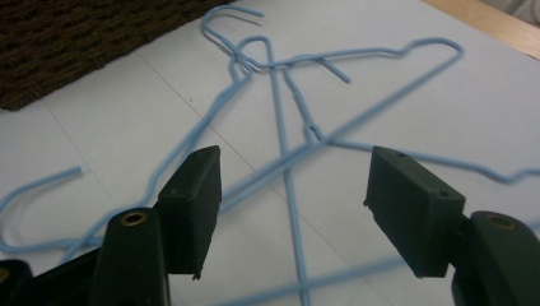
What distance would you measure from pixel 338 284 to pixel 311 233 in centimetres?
3.5

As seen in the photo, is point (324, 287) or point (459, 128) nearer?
point (324, 287)

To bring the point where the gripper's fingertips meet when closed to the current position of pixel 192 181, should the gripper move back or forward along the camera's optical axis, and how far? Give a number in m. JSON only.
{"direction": "back", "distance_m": 0.035}

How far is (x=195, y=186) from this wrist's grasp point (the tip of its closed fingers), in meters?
0.047

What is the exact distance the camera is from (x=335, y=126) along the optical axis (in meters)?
0.237

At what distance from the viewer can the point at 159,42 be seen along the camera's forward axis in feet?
0.920

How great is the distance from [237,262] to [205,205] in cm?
11.4

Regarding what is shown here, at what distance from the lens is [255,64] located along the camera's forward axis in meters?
0.268

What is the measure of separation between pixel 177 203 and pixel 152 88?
211mm

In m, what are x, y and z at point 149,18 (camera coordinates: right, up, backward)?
(-0.115, 0.129, -0.264)

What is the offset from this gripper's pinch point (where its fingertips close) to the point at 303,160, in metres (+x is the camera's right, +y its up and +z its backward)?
(0.018, 0.001, -0.108)

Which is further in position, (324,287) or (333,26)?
(333,26)

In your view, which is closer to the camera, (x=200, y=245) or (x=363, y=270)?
(x=200, y=245)

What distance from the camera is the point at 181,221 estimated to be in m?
0.071

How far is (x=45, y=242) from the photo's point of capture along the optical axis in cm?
18.3

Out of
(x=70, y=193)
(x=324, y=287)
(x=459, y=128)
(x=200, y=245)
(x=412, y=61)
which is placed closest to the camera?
(x=200, y=245)

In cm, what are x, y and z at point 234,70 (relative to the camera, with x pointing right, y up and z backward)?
(-3.3, 7.8, -26.4)

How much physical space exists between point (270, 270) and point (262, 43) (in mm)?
217

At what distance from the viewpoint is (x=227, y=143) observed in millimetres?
226

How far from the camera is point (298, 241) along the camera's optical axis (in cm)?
18.8

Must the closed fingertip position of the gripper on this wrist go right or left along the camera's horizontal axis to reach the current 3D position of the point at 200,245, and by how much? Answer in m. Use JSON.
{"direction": "left", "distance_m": 0.028}

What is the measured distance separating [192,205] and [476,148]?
0.252 metres

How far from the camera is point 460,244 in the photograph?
2.68 inches

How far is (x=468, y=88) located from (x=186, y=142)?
267mm

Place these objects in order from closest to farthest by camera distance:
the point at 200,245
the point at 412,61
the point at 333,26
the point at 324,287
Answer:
the point at 200,245
the point at 324,287
the point at 412,61
the point at 333,26

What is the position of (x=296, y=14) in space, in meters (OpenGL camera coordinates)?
(0.030, 0.155, -0.311)

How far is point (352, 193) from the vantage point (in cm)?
20.8
